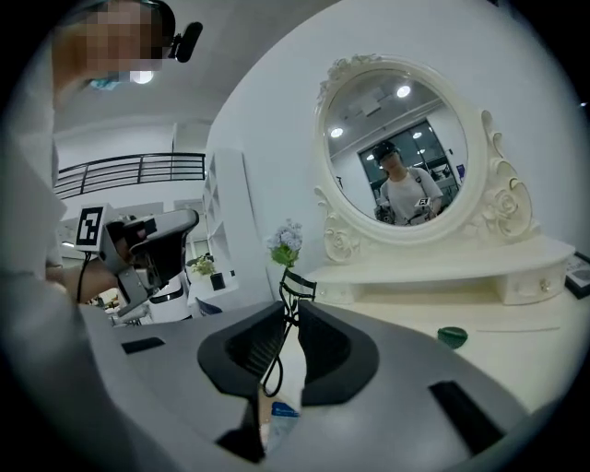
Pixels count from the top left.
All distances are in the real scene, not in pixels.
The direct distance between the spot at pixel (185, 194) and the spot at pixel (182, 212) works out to 319.6 cm.
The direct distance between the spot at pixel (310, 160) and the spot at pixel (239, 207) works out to 69.9 cm.
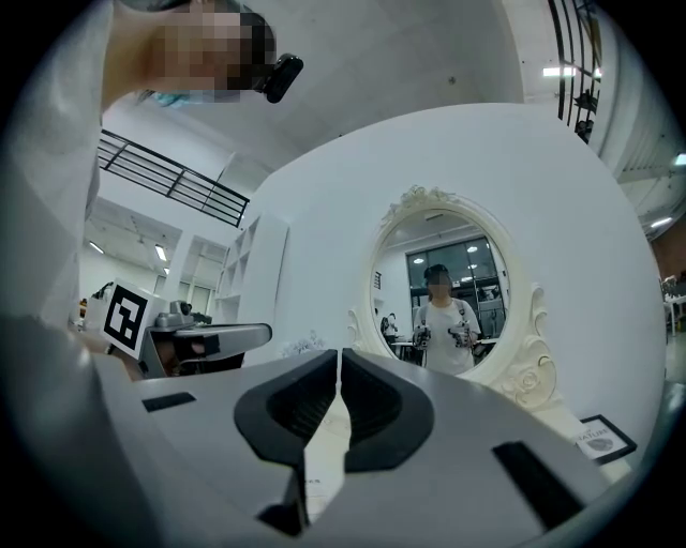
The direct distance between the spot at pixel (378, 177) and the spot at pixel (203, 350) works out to 91.8 cm.
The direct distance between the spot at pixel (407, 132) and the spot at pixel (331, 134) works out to 420.1 cm.
